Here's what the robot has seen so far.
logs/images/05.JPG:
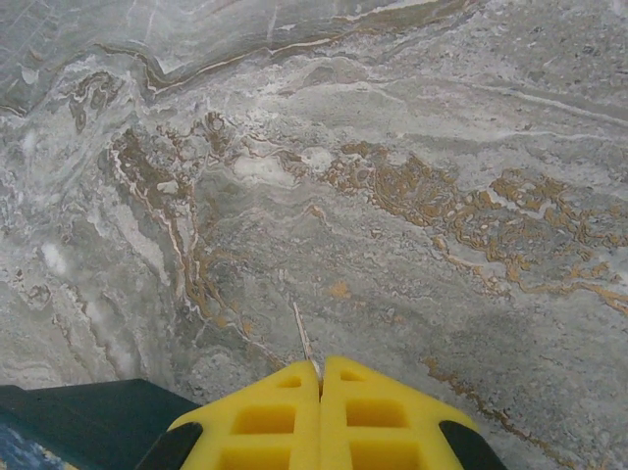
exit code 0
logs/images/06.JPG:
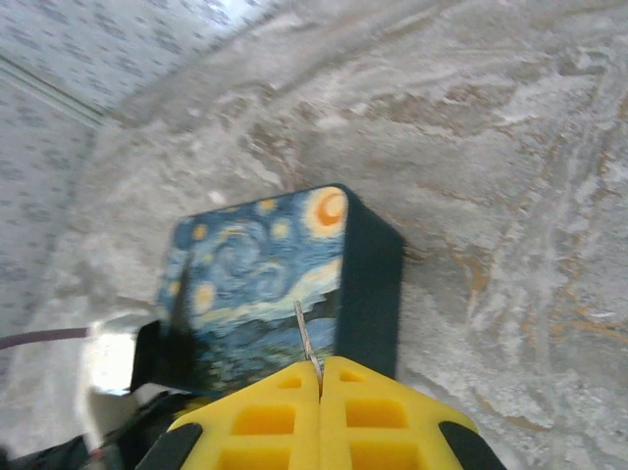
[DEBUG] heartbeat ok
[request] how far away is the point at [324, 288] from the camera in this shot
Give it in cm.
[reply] 20.6
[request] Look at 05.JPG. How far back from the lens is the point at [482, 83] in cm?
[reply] 16.5
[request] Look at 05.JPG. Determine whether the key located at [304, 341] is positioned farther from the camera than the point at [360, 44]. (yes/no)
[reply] No.
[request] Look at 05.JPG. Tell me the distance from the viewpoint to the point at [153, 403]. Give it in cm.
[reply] 16.4
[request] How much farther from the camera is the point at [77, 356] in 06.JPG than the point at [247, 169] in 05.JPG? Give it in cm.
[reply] 29.3
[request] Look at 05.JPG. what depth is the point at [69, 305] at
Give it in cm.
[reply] 23.0
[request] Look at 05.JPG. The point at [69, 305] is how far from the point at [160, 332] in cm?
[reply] 7.7
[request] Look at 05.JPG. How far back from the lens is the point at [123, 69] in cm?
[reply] 27.0
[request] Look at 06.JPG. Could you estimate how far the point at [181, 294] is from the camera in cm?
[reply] 28.0
